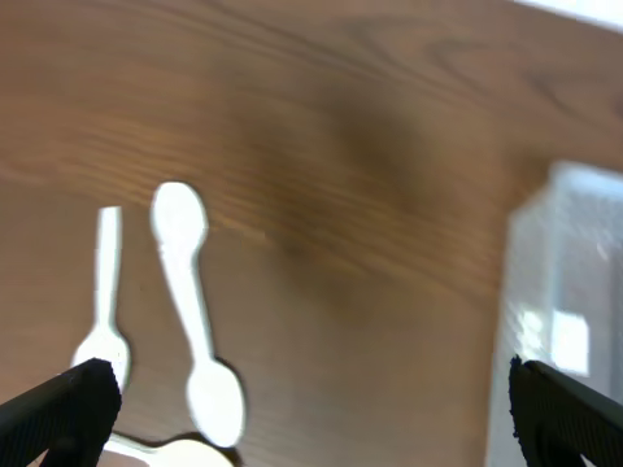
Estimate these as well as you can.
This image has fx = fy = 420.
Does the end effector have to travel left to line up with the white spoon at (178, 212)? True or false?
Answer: True.
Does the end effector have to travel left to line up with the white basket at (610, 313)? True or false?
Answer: False.
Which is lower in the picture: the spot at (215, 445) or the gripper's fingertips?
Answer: The spot at (215, 445).
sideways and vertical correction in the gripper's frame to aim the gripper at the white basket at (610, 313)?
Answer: 26.8 centimeters to the right; 15.4 centimeters down.
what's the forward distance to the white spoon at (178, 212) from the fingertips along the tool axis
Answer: Around 26.2 centimeters.
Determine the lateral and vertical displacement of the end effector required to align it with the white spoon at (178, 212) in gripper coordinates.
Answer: 11.2 centimeters to the left; 6.9 centimeters down.
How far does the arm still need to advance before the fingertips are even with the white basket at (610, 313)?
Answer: Around 23.3 centimeters.
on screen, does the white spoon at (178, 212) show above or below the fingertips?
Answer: Above.
